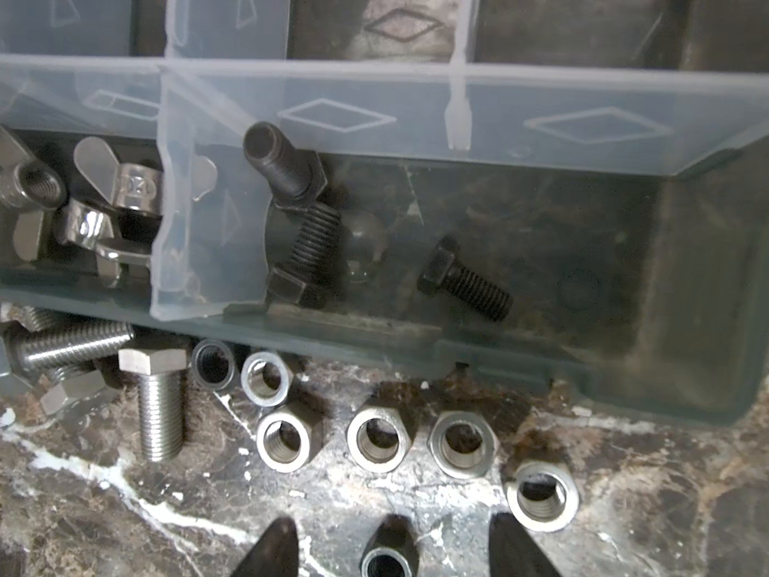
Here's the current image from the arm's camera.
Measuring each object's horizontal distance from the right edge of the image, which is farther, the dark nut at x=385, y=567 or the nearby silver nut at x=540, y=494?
the dark nut

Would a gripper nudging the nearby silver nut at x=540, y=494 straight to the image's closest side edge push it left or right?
right

